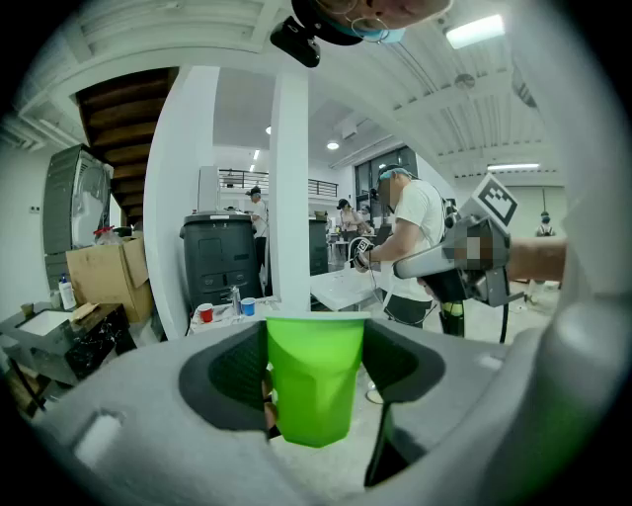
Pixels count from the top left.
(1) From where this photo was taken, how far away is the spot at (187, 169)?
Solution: The camera is 43.7 inches from the spot at (187, 169).
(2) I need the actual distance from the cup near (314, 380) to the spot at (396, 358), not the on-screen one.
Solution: 1.8 inches or so.
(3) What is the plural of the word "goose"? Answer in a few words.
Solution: The plural is "geese".
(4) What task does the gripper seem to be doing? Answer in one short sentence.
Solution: It seems to be picking up or holding a cup.
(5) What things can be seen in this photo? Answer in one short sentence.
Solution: There are plastic cups, large dark bins, a cardboard box, a wooden staircase, a white pillar and several people.
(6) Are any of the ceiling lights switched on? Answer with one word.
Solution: Yes
